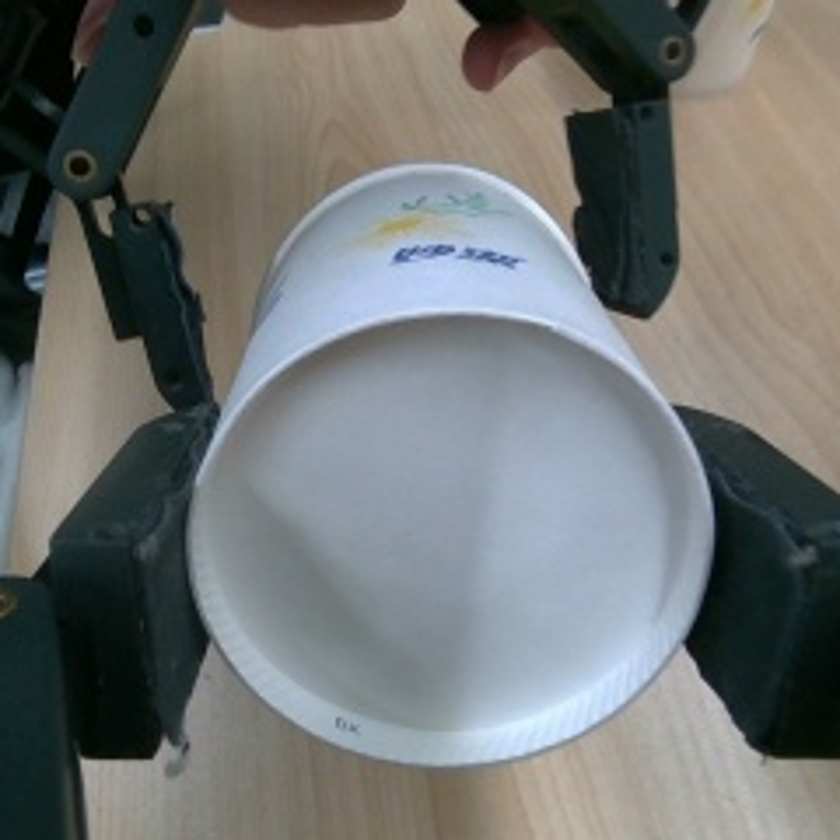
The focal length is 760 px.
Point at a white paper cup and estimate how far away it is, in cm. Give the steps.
Position in the image: (453, 523)
Opposite edges: (206, 620), (631, 355)
Size in the image = √((631 − 206)² + (620 − 355)²) = 501 px
True size ≈ 5.0 cm
Distance from the camera = focal length × true size / size in the image = 760 × 5.0 / 501 = 7.6 cm
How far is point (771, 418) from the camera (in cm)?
22.4
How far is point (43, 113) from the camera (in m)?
0.128
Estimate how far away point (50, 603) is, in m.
0.068
